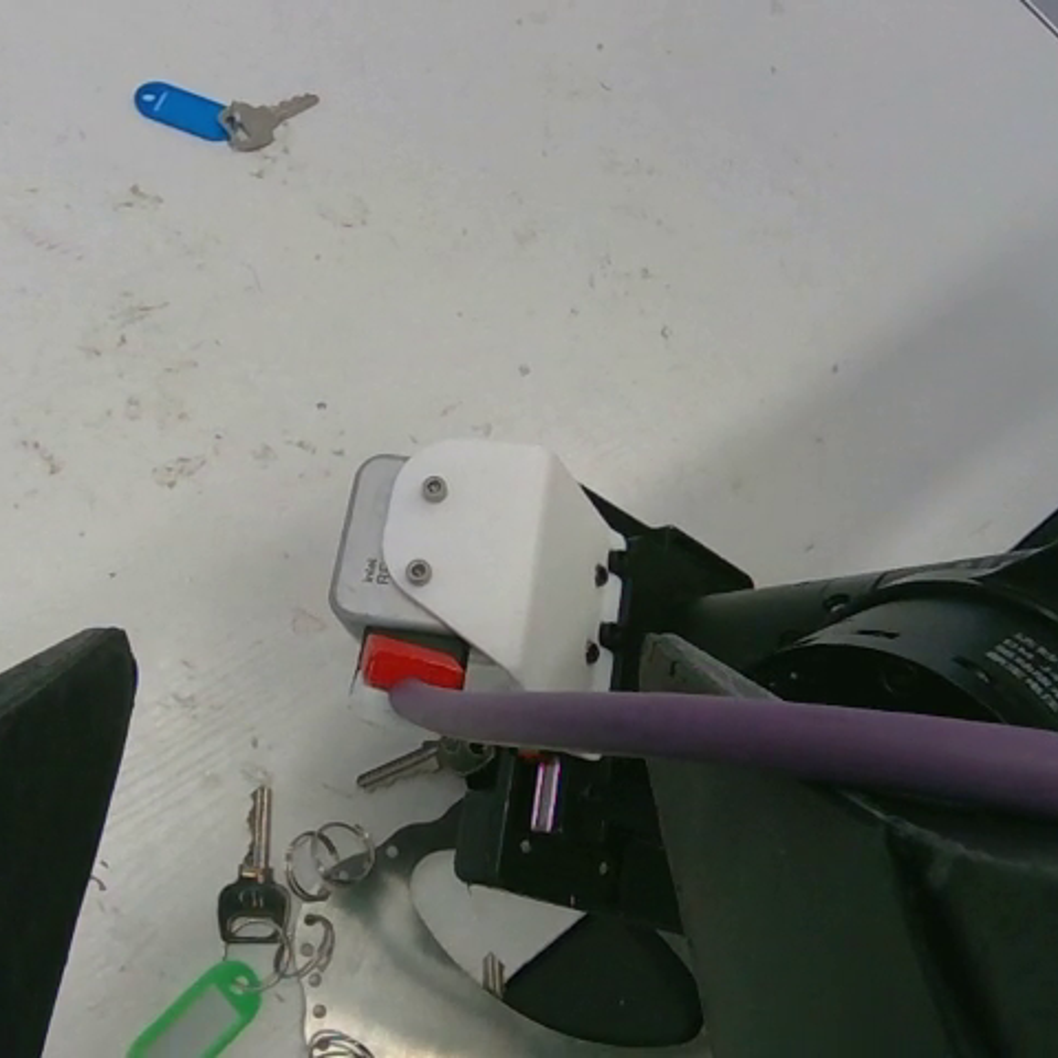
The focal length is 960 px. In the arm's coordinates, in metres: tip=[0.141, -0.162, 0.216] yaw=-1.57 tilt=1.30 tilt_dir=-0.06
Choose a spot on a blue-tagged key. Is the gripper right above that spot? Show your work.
Blue-tagged key: pixel (214, 111)
Spot straight below the gripper: (275, 817)
Gap right in the image ≈ -0.051 m
Gap up in the image ≈ 0.317 m
Image right, in the arm's axes = (cos(yaw), sin(yaw)) = (cos(-1.57), sin(-1.57)) = (0.001, -1.000)
Image up, in the arm's axes = (-sin(yaw), cos(yaw)) = (1.000, 0.001)
Move = gap right × image right + gap up × image up = -0.051 × (0.001, -1.000) + 0.317 × (1.000, 0.001) = (0.317, 0.051) m
Goal = tip + move = (0.141, -0.162) + (0.317, 0.051) = (0.458, -0.111) m
Distance to move = √(0.317² + 0.051²) = 0.321 m
Lined up (within 0.02 m)? 0.321 ≥ 0.02, so no
